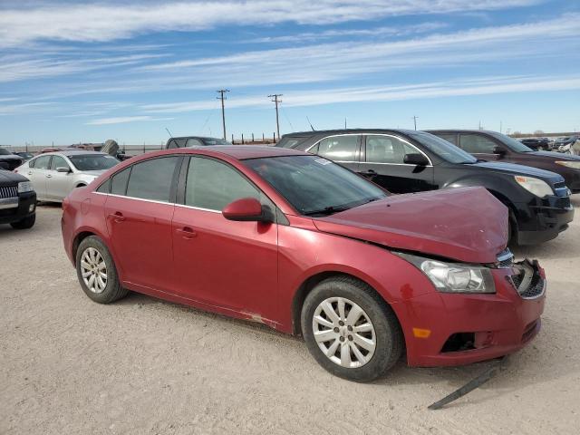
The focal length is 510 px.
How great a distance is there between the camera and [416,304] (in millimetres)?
3043

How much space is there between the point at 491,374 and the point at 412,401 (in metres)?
0.59

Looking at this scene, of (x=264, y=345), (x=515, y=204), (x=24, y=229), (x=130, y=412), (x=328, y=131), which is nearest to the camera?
(x=130, y=412)

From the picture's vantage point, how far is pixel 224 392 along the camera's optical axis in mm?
3277

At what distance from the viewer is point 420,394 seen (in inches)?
126

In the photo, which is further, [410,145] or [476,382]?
[410,145]

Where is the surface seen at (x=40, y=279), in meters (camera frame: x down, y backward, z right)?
(0.74, -6.09, -2.96)

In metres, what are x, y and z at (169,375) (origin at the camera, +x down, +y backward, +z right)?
(1.09, -3.53, -0.83)

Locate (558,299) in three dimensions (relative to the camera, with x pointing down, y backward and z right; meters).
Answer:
(0.78, -4.86, 2.55)

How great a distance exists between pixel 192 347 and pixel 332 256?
145 centimetres

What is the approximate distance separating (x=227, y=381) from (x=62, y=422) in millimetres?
1007

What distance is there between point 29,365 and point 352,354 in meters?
2.35

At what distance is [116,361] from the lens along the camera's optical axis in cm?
378

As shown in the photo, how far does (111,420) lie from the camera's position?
2.99 metres

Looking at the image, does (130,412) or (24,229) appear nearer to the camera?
(130,412)

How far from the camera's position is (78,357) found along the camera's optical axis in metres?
3.86

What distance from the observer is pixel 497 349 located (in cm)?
309

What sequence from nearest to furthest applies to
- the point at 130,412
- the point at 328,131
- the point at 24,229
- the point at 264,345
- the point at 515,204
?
the point at 130,412 < the point at 264,345 < the point at 515,204 < the point at 328,131 < the point at 24,229

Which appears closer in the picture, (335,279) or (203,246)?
(335,279)

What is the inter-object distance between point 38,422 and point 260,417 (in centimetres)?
129

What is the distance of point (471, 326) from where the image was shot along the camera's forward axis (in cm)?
302

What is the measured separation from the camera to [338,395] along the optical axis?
319 cm

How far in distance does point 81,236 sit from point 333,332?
3074mm
